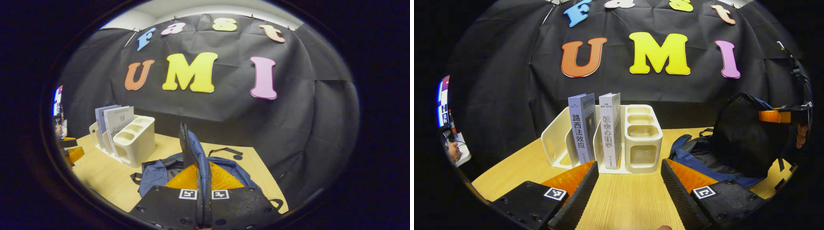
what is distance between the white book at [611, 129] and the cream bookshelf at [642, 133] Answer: The estimated distance from the cream bookshelf at [642, 133] to the white book at [611, 129] is 10 cm.
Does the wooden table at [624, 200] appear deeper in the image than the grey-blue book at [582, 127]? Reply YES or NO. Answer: NO
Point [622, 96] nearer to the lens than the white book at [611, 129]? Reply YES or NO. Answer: NO
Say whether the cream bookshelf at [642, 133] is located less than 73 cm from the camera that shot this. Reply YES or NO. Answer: YES
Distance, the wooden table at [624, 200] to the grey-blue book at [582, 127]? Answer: The real-world distance between the wooden table at [624, 200] and the grey-blue book at [582, 127] is approximately 22 cm.
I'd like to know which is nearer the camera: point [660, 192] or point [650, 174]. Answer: The nearer to the camera, of point [660, 192] and point [650, 174], is point [660, 192].
